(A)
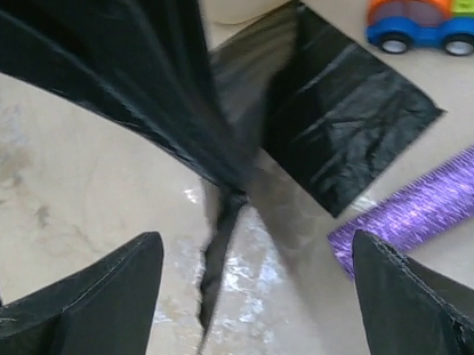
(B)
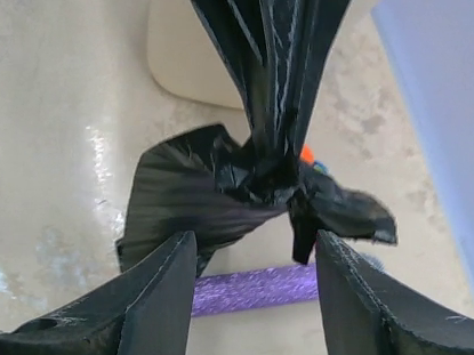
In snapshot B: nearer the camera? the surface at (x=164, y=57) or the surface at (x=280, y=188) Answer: the surface at (x=280, y=188)
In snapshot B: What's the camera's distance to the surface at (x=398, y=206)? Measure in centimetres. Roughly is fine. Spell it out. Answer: sixty-one centimetres
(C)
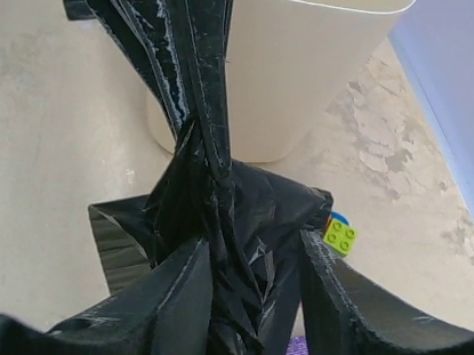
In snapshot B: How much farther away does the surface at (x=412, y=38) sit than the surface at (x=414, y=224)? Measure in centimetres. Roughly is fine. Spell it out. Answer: eleven centimetres
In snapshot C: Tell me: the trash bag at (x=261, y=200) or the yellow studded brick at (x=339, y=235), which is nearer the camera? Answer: the trash bag
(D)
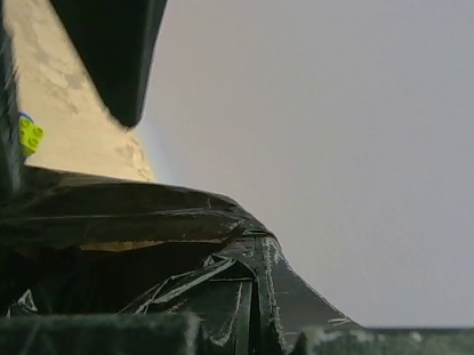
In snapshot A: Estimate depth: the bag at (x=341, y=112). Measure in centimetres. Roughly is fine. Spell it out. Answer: thirty-six centimetres
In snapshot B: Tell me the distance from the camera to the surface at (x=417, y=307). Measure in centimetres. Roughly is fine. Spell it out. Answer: eight centimetres
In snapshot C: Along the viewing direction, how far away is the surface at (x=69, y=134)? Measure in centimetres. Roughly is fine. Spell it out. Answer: fifty-one centimetres
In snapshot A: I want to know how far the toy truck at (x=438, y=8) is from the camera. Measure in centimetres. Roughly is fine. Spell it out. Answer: thirty-two centimetres
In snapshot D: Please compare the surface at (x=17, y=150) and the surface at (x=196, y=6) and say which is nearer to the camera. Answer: the surface at (x=17, y=150)
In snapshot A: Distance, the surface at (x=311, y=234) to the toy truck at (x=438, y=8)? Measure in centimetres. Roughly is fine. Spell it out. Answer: nineteen centimetres
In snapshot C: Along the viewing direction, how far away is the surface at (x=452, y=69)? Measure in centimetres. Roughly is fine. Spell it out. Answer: sixty-three centimetres
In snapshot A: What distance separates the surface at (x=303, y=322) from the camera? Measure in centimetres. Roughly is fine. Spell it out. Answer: thirty-two centimetres
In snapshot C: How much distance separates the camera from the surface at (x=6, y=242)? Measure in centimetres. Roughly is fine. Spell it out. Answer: forty-four centimetres
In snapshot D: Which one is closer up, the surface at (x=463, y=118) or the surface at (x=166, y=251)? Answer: the surface at (x=166, y=251)
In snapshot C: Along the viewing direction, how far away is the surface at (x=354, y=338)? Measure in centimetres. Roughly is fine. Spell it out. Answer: seven centimetres
